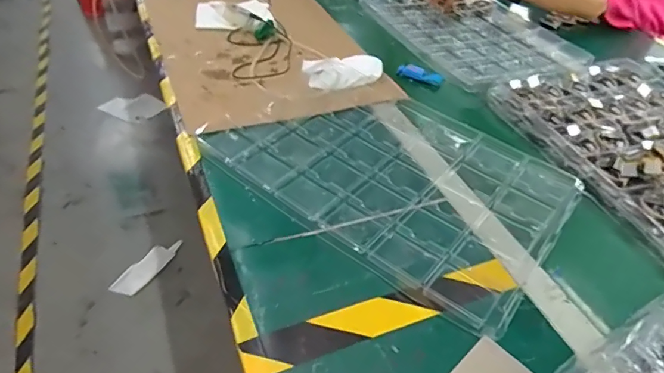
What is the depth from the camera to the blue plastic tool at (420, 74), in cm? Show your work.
Edges: (398, 67), (443, 82)
Actual span parallel to the image plane: about 8.5 cm
Span in pixels = sqrt((443 - 398)^2 + (82 - 67)^2) = 47 px
Focal length: about 470 px
Depth = focal length * actual span / span in pixels = 470 * 8.5 / 47 = 85.0 cm
